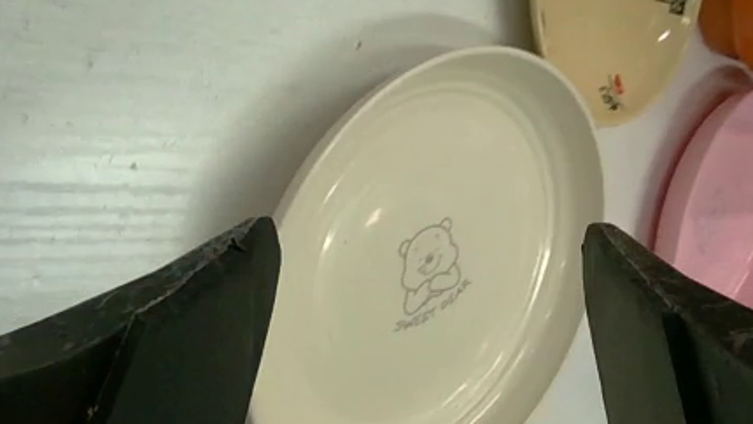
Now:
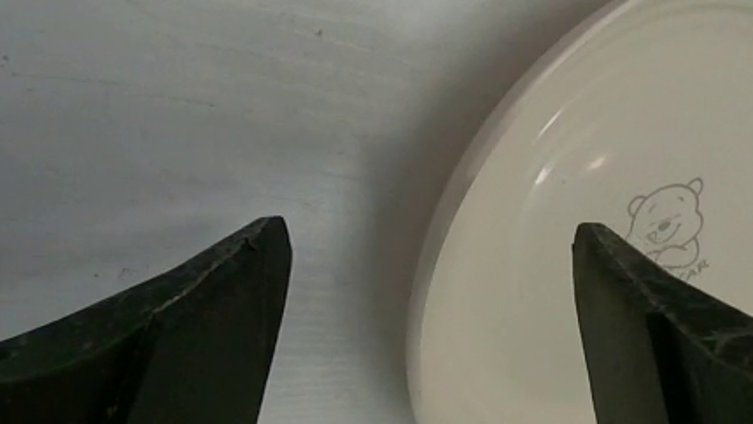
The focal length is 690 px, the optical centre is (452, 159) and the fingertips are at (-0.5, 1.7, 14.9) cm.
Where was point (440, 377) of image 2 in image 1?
[276, 417]
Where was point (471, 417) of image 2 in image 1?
out of view
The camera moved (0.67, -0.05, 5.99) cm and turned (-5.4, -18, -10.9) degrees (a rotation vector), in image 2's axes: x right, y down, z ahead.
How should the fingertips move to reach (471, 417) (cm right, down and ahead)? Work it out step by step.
Same point in image 1: out of view, so can't triangulate
Depth by eye ≈ 21.5 cm
Right of the camera = (x - centre x) * depth / focal length = (471 - 452) * 21.5 / 690 = 0.6 cm
Down from the camera = (y - centre y) * depth / focal length = (417 - 159) * 21.5 / 690 = 8.0 cm
Offset = (right, down, depth) - fingertips = (0.6, 8.0, 21.5) - (-0.5, 1.7, 14.9) = (1.1, 6.3, 6.6) cm
Would closing now pinch that exact spot? no
